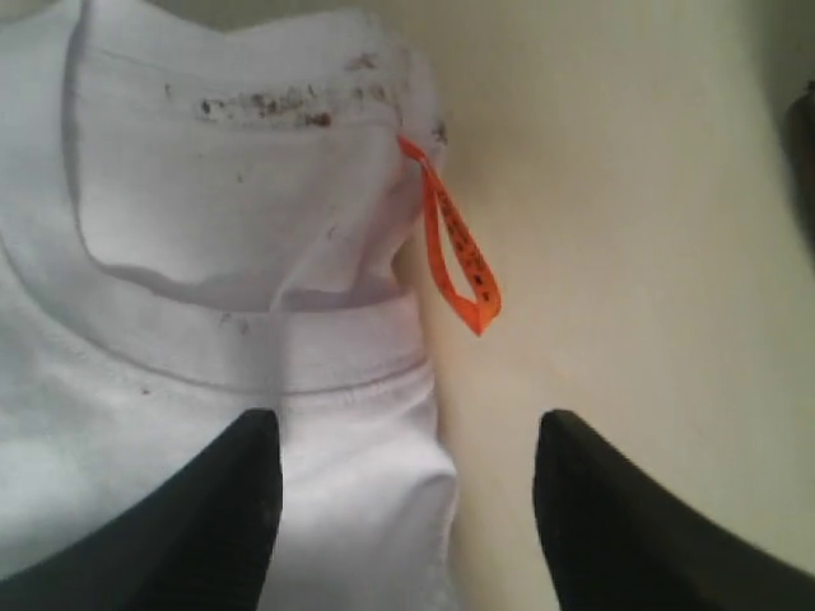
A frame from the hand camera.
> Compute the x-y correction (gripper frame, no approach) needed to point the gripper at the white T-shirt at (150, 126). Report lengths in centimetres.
left by 7.7 cm, up by 5.1 cm
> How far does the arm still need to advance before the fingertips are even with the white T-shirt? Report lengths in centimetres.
9.5 cm
